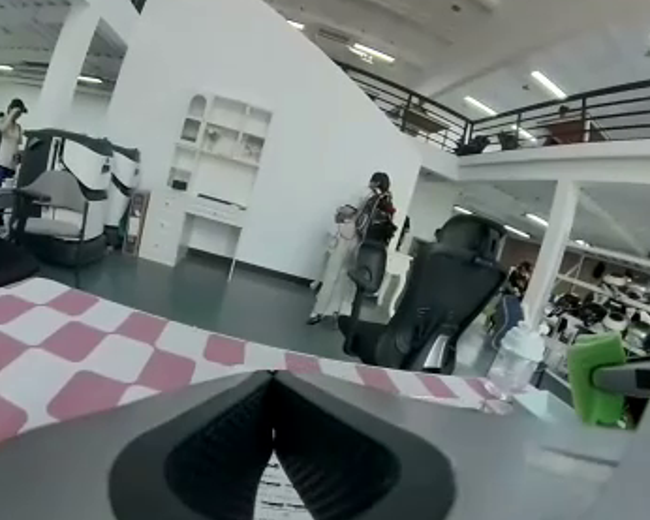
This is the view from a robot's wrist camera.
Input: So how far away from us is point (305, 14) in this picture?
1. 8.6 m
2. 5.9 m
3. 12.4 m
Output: 2.
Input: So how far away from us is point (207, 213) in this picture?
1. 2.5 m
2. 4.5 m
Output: 1.
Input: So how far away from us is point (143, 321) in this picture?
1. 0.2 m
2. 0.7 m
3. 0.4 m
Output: 3.
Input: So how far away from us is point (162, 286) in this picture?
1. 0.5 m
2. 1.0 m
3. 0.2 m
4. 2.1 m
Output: 4.
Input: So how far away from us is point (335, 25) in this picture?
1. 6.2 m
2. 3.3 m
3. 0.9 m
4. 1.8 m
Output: 1.
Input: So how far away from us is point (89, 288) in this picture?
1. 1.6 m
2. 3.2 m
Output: 1.
